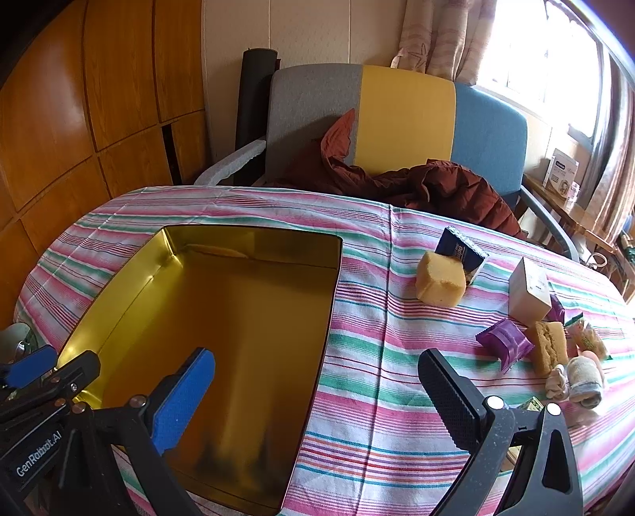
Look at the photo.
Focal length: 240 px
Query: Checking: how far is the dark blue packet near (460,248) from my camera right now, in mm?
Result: 286mm
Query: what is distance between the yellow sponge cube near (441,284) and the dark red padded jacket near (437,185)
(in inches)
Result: 16.7in
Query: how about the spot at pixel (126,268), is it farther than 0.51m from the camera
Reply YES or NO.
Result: NO
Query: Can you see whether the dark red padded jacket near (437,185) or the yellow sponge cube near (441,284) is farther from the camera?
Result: the dark red padded jacket
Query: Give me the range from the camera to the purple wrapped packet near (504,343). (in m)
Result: 0.193m
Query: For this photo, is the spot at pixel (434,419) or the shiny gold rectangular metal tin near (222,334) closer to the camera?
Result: the spot at pixel (434,419)
